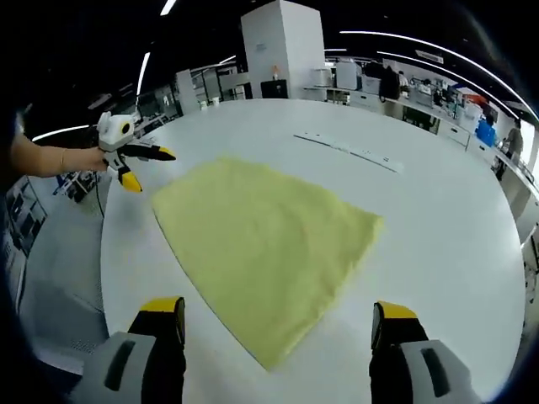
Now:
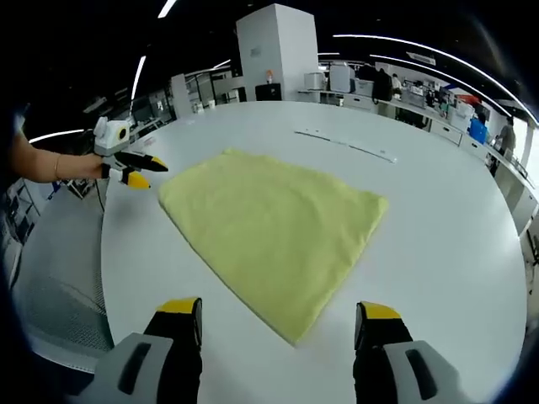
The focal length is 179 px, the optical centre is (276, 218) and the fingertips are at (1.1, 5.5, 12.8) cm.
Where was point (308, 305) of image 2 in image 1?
[286, 334]
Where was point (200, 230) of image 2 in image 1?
[187, 243]
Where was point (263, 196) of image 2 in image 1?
[252, 212]
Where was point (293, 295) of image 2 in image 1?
[272, 322]
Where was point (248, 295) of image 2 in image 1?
[227, 317]
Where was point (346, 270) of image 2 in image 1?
[328, 303]
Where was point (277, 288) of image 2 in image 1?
[257, 314]
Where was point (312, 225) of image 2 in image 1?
[299, 248]
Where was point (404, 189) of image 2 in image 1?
[405, 206]
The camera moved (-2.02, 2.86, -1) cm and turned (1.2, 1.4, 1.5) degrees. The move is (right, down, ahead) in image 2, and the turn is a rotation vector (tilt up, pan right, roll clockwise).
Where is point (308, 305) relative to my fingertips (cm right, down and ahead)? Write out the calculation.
Same point in image 1: (286, 334)
Lens distortion: too large to triangulate
Depth: about 14.1 cm
Right of the camera: about 2.8 cm
Down from the camera: about 7.6 cm
Offset = (right, down, depth) - fingertips = (2.8, 7.6, 14.1) - (1.1, 5.5, 12.8) = (1.7, 2.1, 1.3) cm
Would the fingertips close on that exact spot? no
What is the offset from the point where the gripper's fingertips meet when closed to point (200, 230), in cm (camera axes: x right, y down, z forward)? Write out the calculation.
Same point in image 1: (187, 243)
Lens distortion: too large to triangulate
Depth: about 22.0 cm
Right of the camera: about -10.1 cm
Down from the camera: about 1.5 cm
Offset = (right, down, depth) - fingertips = (-10.1, 1.5, 22.0) - (1.1, 5.5, 12.8) = (-11.2, -4.0, 9.2) cm
Would the fingertips close on that exact spot? no
